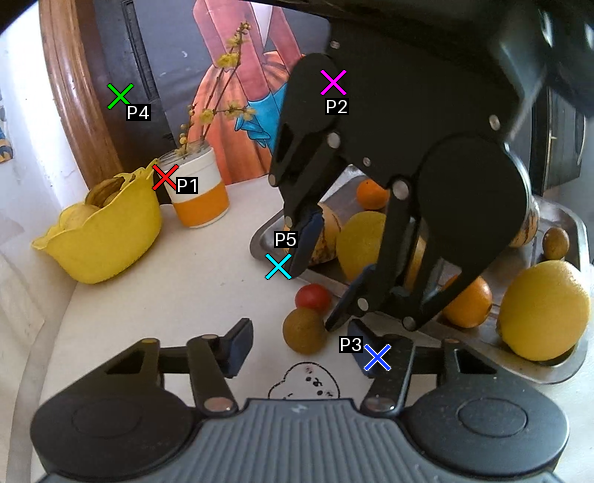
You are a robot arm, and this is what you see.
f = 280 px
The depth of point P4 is 46.3 centimeters.
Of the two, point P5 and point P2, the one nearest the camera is point P2.
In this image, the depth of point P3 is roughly 10.3 centimeters.
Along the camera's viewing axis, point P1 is 30.8 centimeters out.
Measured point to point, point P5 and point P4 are 60.8 centimeters apart.
